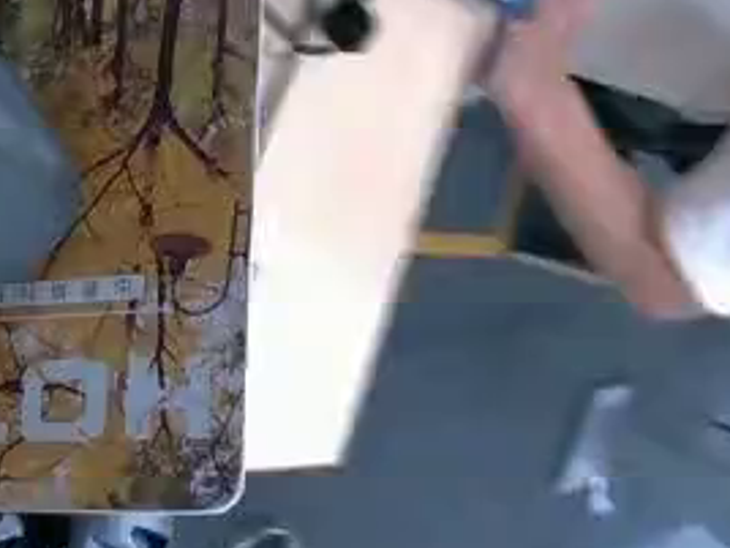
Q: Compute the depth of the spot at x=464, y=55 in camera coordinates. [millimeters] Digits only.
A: 695
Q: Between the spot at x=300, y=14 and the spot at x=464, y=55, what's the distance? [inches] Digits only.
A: 6.8
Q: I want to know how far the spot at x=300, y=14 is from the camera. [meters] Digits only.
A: 0.541
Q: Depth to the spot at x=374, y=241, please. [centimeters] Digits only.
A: 66.7
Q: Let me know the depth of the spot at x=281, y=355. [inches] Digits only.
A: 24.3
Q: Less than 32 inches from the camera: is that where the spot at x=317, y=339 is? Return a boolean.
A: True
